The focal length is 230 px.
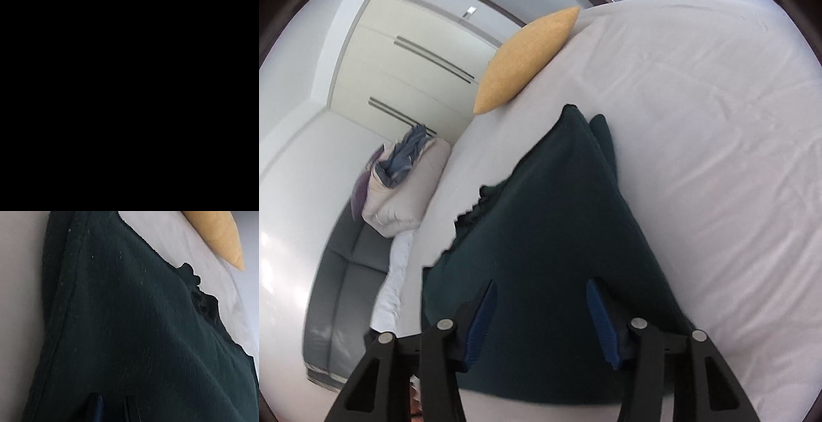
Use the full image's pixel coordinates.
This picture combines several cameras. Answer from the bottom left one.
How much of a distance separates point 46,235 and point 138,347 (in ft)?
0.326

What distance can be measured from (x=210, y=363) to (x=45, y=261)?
19.8cm

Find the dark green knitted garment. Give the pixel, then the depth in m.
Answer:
(136,334), 0.143 m

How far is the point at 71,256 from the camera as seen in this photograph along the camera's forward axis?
0.459 feet

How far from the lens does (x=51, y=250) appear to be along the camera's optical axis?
144 mm

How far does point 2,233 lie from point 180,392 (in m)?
0.160

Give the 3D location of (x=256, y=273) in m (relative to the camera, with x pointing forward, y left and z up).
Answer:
(1.854, -1.161, 0.420)

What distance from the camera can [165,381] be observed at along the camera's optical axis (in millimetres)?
146

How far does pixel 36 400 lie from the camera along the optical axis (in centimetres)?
8.8

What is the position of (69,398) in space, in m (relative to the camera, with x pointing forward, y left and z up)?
(0.098, 0.027, -0.037)

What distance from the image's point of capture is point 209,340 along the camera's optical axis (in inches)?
10.49

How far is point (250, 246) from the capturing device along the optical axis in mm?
1994

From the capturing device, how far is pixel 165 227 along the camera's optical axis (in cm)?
40.1

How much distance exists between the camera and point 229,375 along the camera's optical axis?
0.911ft
